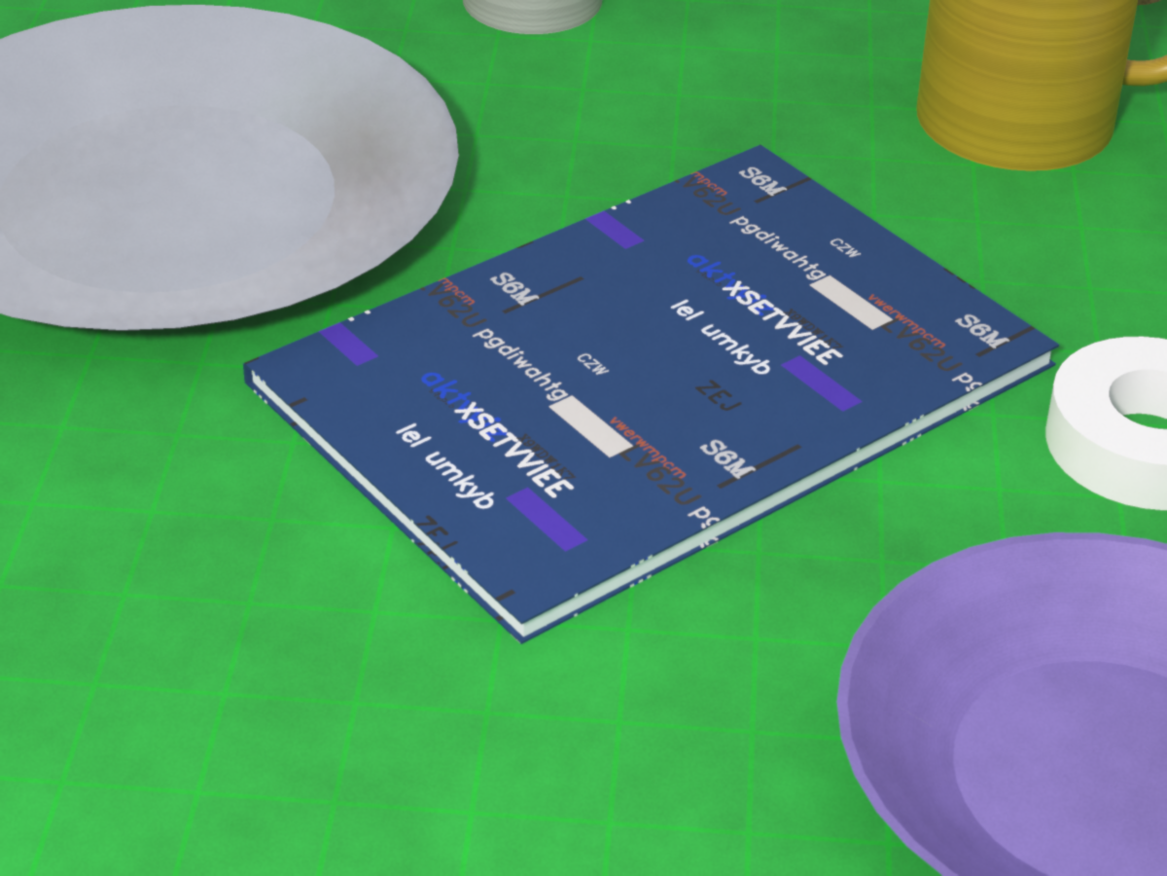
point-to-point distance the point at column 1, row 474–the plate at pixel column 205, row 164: 184 millimeters
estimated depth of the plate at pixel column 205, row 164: 920 millimeters
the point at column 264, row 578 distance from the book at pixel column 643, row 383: 149 millimeters
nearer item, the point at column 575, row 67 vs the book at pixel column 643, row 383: the book at pixel column 643, row 383
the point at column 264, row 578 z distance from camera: 748 millimeters
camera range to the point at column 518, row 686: 714 millimeters
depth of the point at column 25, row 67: 948 millimeters
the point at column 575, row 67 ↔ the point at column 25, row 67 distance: 220 millimeters
